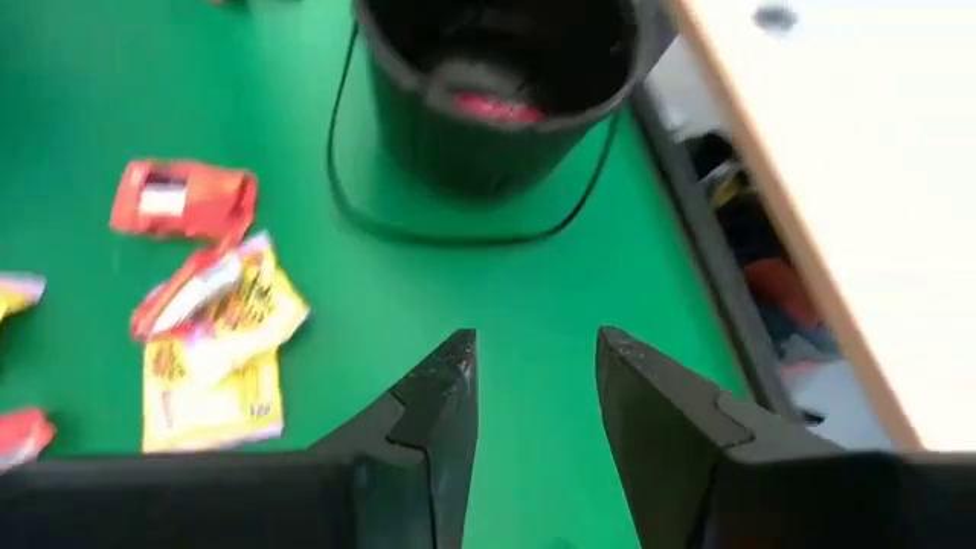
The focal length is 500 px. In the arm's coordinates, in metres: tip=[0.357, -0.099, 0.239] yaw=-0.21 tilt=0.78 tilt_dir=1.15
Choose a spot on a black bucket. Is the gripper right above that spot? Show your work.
Black bucket: pixel (504, 73)
Going straight down, the gripper lands at: (431, 437)
Error right in the image ≈ 0.043 m
Error up in the image ≈ 0.286 m
Image right, in the arm's axes = (cos(yaw), sin(yaw)) = (cos(-0.21), sin(-0.21)) = (0.978, -0.208)
Image up, in the arm's axes = (-sin(yaw), cos(yaw)) = (0.208, 0.978)
Move = error right * image right + error up * image up = 0.043 * (0.978, -0.208) + 0.286 * (0.208, 0.978) = (0.102, 0.271) m
Goal = tip + move = (0.357, -0.099) + (0.102, 0.271) = (0.459, 0.172) m
Length of the move = sqrt(0.102^2 + 0.271^2) = 0.290 m
Lined up (within 0.02 m)? 0.290 >= 0.02, so no
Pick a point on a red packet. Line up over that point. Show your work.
Red packet: pixel (191, 199)
Going straight down, the gripper lands at: (431, 437)
Error right in the image ≈ -0.166 m
Error up in the image ≈ 0.142 m
Image right, in the arm's axes = (cos(yaw), sin(yaw)) = (cos(-0.21), sin(-0.21)) = (0.978, -0.208)
Image up, in the arm's axes = (-sin(yaw), cos(yaw)) = (0.208, 0.978)
Move = error right * image right + error up * image up = -0.166 * (0.978, -0.208) + 0.142 * (0.208, 0.978) = (-0.133, 0.173) m
Goal = tip + move = (0.357, -0.099) + (-0.133, 0.173) = (0.224, 0.074) m
Length of the move = sqrt((-0.133)^2 + 0.173^2) = 0.218 m
Lined up already (within 0.02 m)? 0.218 >= 0.02, so no
